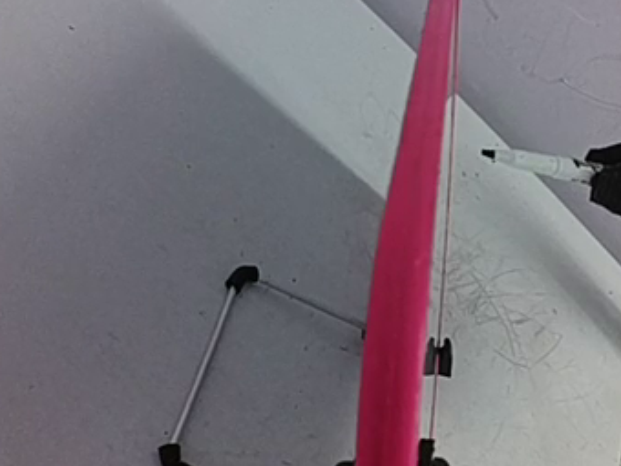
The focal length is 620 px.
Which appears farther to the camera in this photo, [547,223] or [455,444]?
[547,223]

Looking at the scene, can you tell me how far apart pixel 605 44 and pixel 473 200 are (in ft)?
0.951

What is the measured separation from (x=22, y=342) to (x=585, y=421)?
0.474 metres

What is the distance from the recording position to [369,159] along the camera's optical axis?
59.4 cm

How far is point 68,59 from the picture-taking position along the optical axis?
0.449 m

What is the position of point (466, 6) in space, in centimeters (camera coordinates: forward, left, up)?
(78.5, -20.9, 30.7)

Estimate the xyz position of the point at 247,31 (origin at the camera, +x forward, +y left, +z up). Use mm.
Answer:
(613, 68, 204)

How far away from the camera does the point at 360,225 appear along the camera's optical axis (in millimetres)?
524

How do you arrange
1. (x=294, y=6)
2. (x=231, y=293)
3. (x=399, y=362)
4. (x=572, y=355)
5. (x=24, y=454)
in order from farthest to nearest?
1. (x=294, y=6)
2. (x=572, y=355)
3. (x=231, y=293)
4. (x=24, y=454)
5. (x=399, y=362)

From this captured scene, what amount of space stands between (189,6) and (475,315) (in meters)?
0.403

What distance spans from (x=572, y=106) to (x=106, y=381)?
0.677m

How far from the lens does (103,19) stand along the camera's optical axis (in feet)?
1.639

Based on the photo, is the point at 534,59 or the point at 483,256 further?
the point at 534,59

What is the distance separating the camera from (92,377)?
0.320 m

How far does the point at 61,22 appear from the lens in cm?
46.7

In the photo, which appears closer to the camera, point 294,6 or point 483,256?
point 483,256

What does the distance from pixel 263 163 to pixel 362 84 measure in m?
0.225

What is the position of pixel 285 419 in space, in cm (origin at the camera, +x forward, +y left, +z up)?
(37.1, 1.7, -11.4)

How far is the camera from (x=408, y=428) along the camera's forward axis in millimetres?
63

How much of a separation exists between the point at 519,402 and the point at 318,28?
47.0 cm

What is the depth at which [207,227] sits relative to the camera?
432mm

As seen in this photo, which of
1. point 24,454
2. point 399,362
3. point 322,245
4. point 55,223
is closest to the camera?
point 399,362

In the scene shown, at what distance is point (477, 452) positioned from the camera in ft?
1.424
